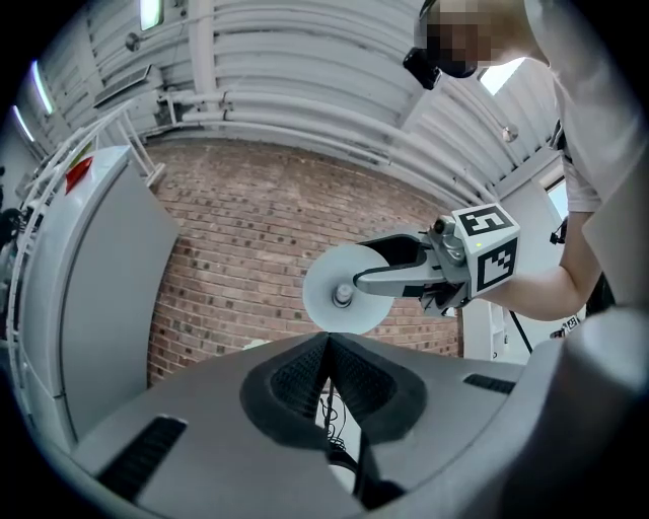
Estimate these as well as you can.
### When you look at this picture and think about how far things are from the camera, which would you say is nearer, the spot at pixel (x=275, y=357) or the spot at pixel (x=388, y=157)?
the spot at pixel (x=275, y=357)

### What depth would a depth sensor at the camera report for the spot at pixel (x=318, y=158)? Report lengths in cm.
approximately 124 cm

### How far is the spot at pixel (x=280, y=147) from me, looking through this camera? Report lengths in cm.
approximately 117 cm

